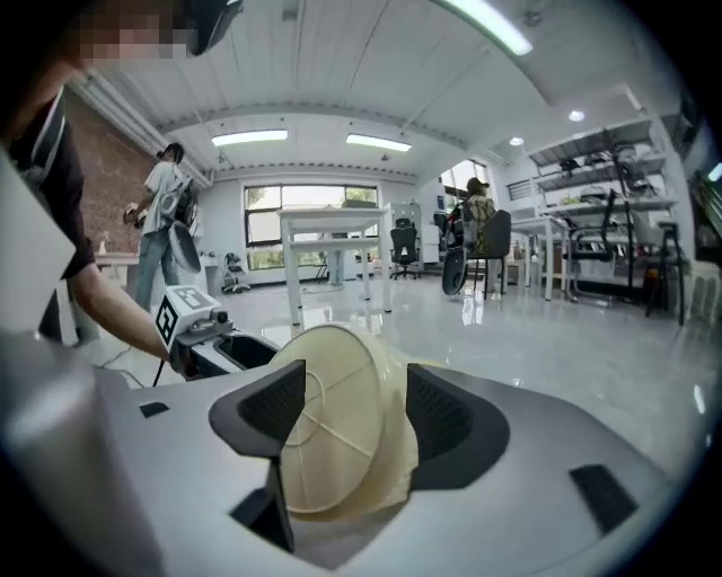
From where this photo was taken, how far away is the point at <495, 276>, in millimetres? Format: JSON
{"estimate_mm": 1667}

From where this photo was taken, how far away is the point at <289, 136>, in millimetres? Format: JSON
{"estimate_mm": 2491}

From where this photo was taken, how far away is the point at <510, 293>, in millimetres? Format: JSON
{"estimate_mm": 1520}

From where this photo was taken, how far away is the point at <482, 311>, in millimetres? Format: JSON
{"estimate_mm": 1121}

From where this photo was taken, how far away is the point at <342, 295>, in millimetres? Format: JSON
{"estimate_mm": 2118}

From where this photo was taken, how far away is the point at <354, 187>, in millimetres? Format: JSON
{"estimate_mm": 4425}

